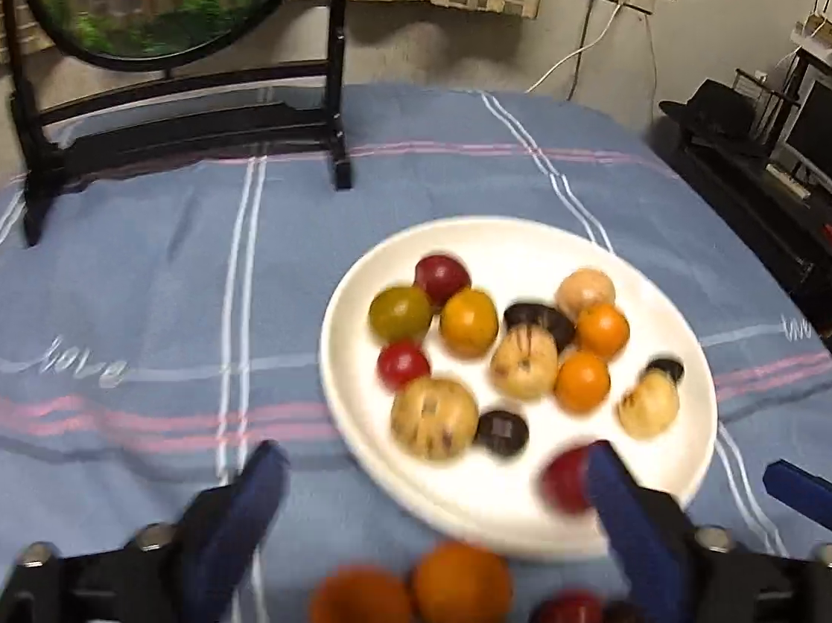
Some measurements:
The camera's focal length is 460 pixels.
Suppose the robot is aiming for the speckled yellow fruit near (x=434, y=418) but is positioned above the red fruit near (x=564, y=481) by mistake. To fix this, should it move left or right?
Left.

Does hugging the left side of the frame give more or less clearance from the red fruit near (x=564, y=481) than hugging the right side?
More.

